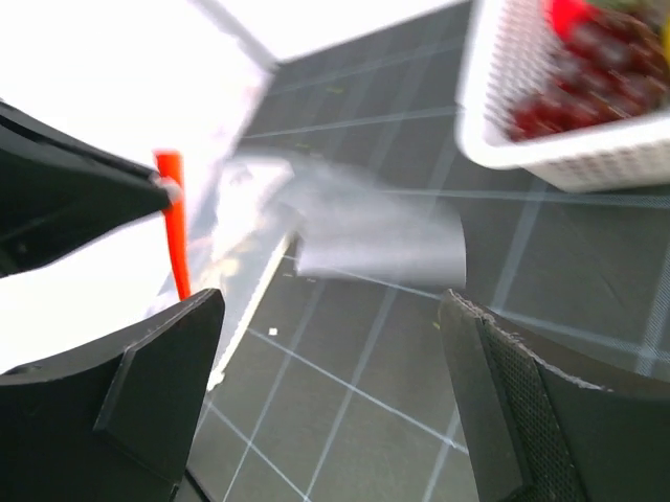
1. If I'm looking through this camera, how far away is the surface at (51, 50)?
Close to 664 mm.
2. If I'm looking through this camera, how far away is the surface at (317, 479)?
Close to 375 mm.
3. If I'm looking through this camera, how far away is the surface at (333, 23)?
Close to 719 mm.
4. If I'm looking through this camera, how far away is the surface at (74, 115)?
Close to 697 mm.
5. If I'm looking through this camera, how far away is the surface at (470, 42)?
Close to 499 mm.
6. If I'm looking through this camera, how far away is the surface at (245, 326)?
Close to 549 mm.
